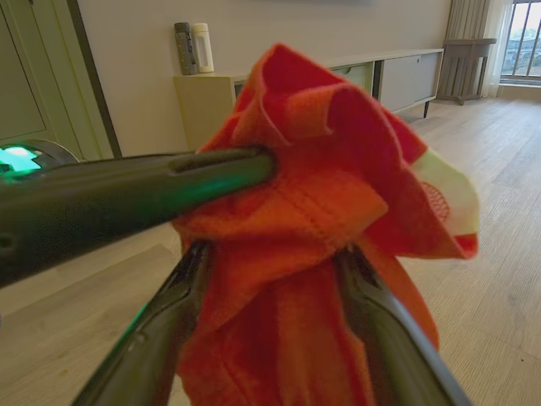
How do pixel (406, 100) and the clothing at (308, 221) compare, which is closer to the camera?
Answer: clothing at (308, 221)
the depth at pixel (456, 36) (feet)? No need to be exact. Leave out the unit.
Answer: 10
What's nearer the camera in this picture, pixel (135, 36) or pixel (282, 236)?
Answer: pixel (282, 236)
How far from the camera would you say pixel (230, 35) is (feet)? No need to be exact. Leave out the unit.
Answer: 5
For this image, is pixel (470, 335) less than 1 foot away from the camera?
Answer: no
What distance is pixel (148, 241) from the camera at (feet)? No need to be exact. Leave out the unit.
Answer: 4
